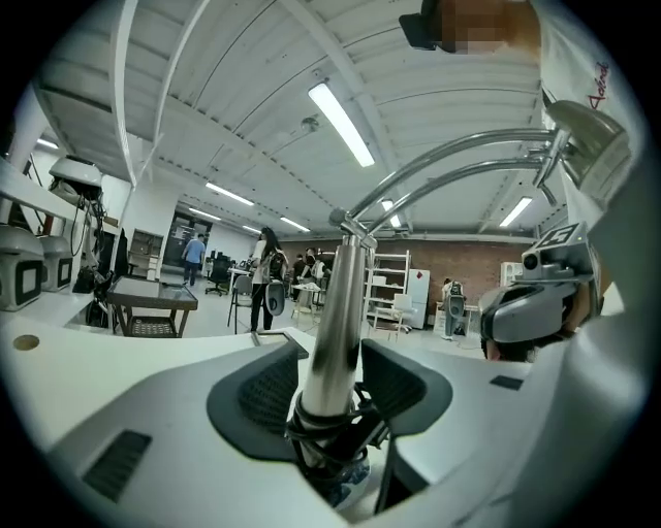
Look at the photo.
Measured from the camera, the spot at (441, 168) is 1.91 meters away.
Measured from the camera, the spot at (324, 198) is 3.65 meters away.
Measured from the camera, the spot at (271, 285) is 1.86 meters away.
